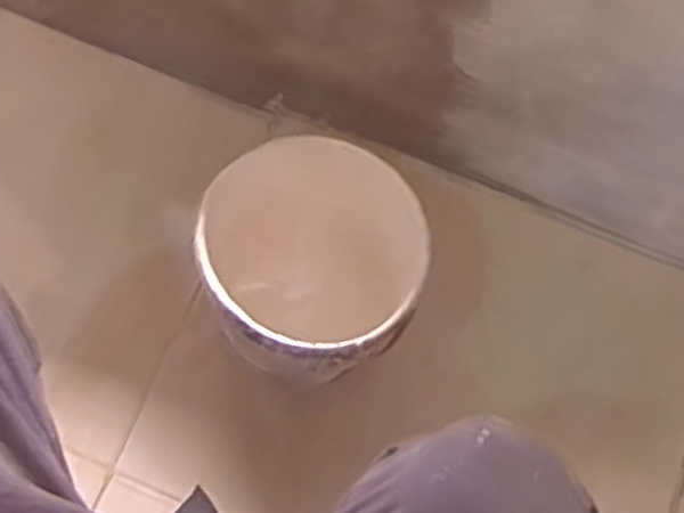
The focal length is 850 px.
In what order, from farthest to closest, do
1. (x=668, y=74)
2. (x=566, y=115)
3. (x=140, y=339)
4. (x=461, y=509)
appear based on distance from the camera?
(x=140, y=339) > (x=566, y=115) > (x=668, y=74) > (x=461, y=509)

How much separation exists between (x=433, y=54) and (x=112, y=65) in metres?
0.357

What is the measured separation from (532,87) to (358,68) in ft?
0.502

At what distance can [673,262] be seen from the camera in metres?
0.837

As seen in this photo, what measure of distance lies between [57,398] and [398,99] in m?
0.414

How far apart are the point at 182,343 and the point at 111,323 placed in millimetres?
71

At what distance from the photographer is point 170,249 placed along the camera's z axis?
0.802m

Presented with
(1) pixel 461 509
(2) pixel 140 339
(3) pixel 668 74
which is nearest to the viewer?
(1) pixel 461 509

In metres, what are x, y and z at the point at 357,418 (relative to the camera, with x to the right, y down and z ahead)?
(0.014, 0.149, 0.781)

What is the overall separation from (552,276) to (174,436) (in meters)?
0.387

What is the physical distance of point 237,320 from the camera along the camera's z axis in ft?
2.051

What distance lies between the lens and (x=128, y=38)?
847 mm

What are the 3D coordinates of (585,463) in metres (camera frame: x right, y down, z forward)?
(0.226, 0.192, 0.799)

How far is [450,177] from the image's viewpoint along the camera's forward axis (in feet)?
2.766

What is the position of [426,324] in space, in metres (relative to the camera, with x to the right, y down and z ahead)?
(0.079, 0.063, 0.799)

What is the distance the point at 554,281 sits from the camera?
2.702 ft

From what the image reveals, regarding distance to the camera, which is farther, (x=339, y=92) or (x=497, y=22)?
(x=339, y=92)

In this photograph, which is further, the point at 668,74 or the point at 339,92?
the point at 339,92

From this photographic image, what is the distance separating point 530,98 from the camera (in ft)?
2.323

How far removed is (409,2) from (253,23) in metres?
0.168

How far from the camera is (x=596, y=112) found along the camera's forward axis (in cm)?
69.3

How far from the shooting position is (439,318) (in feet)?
2.628

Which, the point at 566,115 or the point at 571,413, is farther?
the point at 571,413
